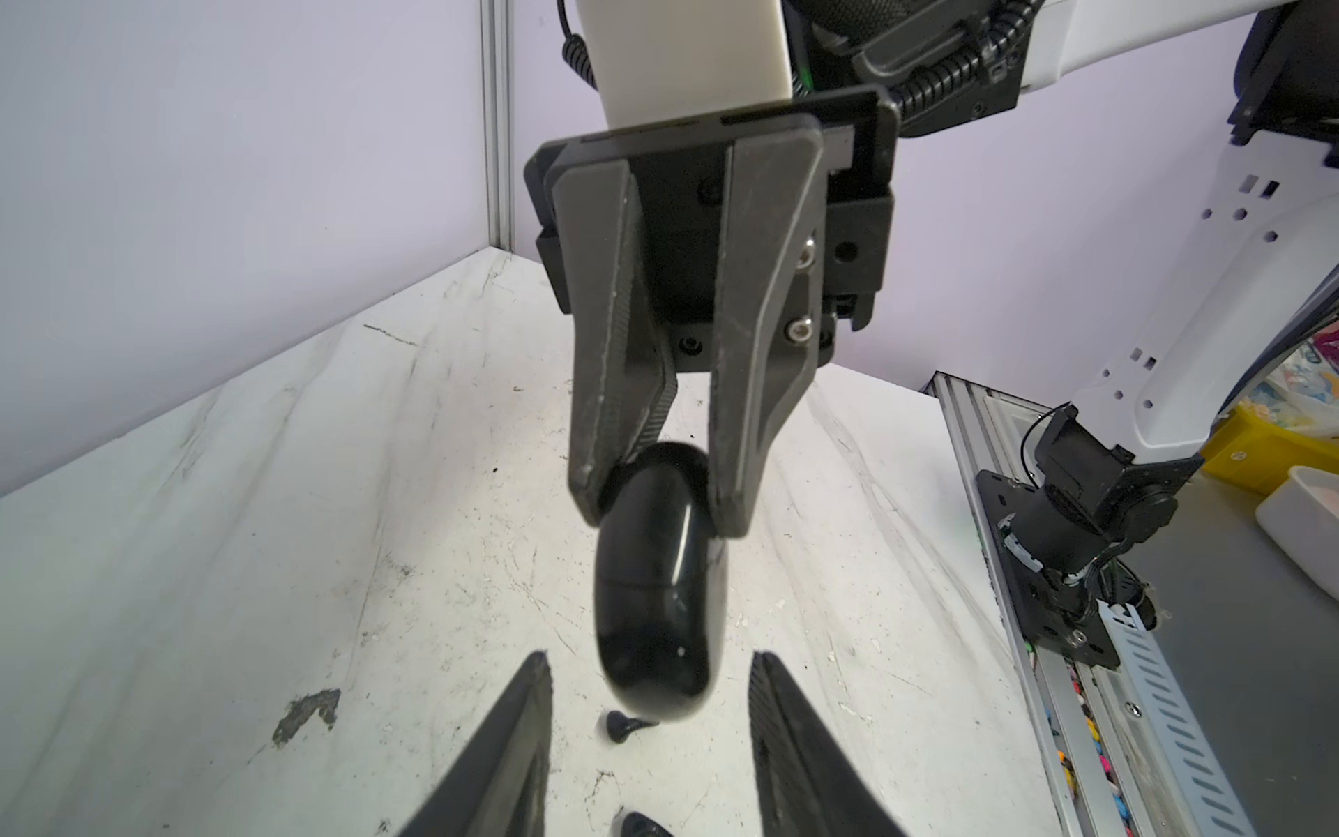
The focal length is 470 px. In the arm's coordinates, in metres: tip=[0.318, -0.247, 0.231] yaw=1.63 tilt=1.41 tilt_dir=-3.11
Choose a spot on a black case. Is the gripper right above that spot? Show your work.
Black case: at (655, 603)
Where the gripper would land: (659, 678)
Offset right in the picture ≈ -0.005 m
Offset up in the picture ≈ -0.003 m
Picture right, in the arm's axes = (cos(yaw), sin(yaw)) = (cos(1.63), sin(1.63)) = (-0.059, 0.998)
Picture up, in the arm's axes = (-sin(yaw), cos(yaw)) = (-0.998, -0.059)
Move = offset right × picture right + offset up × picture up = -0.005 × (-0.059, 0.998) + (-0.003) × (-0.998, -0.059) = (0.003, -0.005) m
New position = tip + move = (0.318, -0.247) + (0.003, -0.005) = (0.321, -0.252) m
Length of the move = √(0.003² + (-0.005)²) = 0.006 m
Lined up (within 0.02 m)? 0.006 < 0.02, so yes
